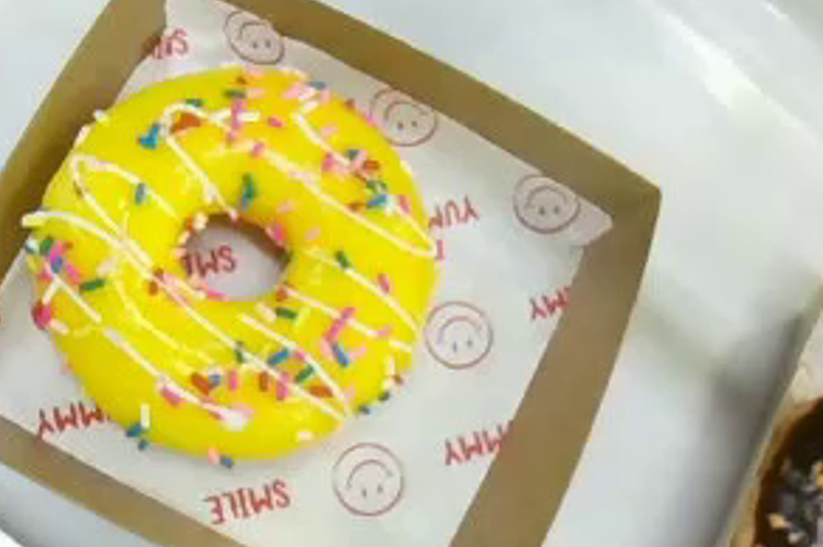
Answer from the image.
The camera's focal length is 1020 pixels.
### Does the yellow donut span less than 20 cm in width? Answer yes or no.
Yes

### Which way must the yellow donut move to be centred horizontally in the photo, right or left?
Right

